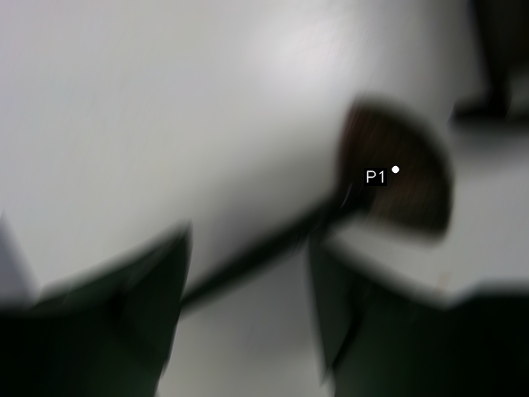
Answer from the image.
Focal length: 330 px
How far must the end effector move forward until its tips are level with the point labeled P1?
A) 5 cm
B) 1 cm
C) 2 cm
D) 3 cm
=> D) 3 cm
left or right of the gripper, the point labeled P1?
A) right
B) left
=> A) right
